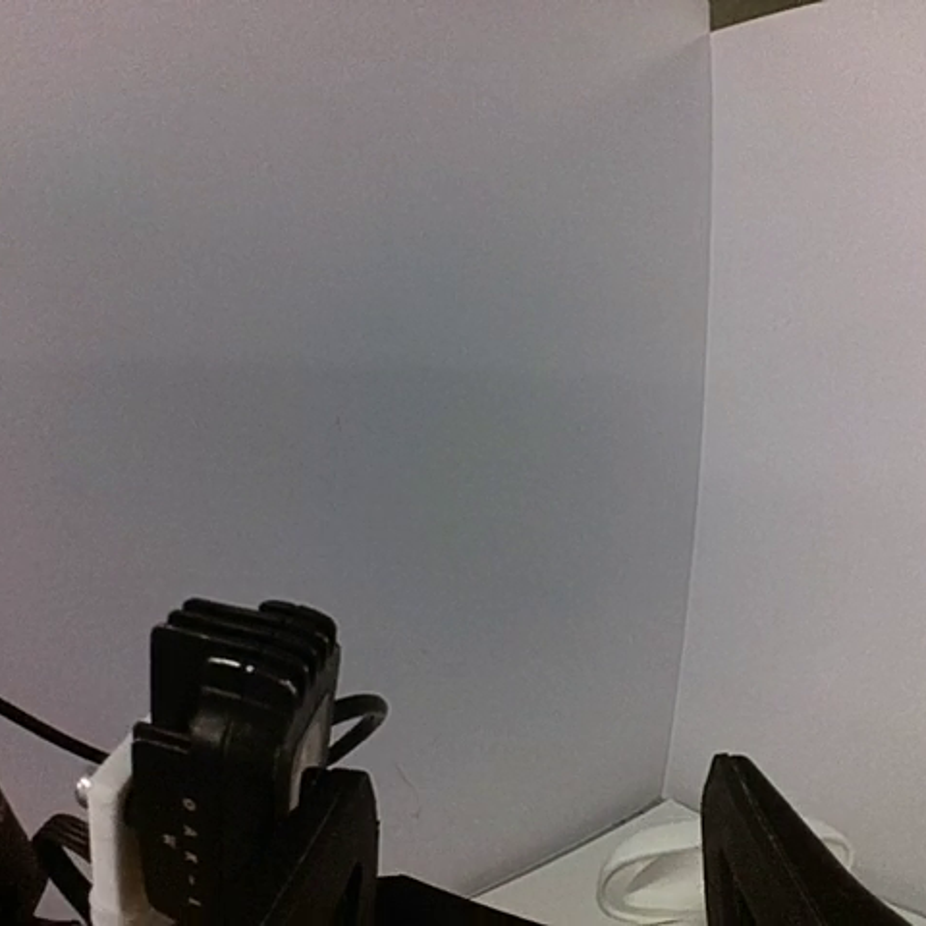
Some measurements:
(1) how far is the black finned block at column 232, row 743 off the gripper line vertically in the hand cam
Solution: I'd say 0.029 m up.
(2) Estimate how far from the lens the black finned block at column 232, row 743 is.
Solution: Its depth is about 0.067 m.
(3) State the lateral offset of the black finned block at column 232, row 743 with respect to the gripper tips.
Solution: It's 0.035 m to the left.
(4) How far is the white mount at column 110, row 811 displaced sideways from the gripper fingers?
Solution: Close to 0.057 m to the left.
